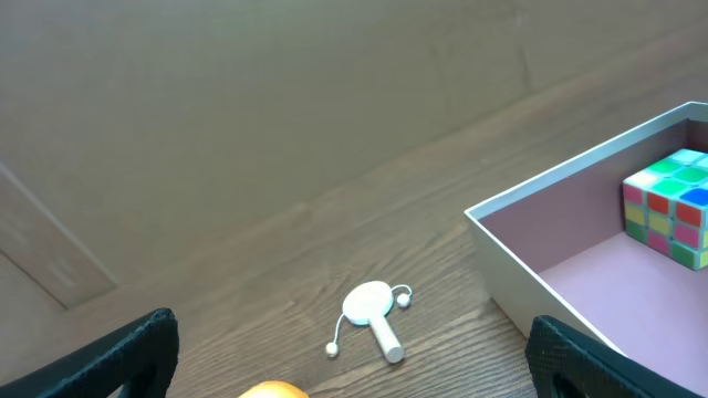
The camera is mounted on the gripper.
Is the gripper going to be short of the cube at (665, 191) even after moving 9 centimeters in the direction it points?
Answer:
yes
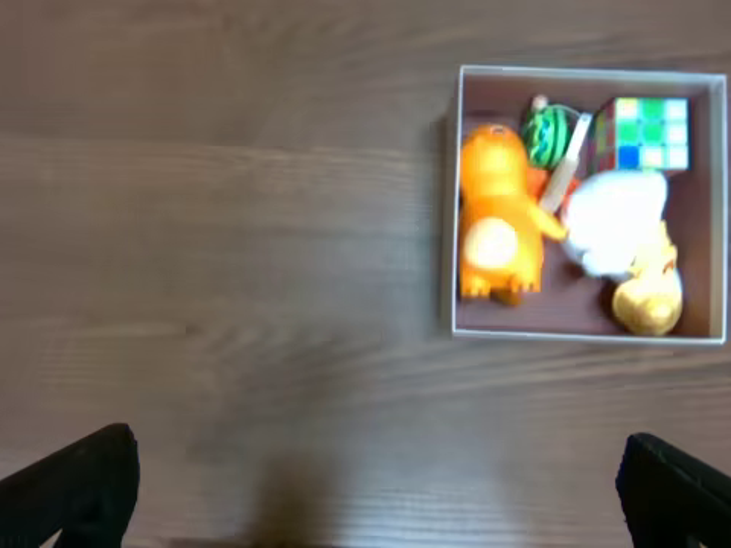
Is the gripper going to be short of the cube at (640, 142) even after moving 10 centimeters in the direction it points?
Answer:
yes
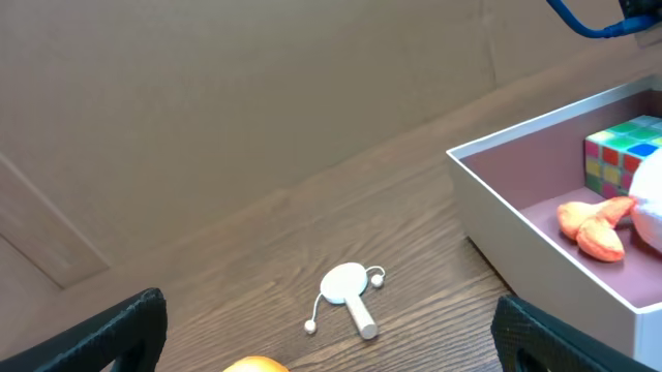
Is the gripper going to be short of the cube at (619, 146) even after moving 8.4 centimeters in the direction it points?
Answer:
yes
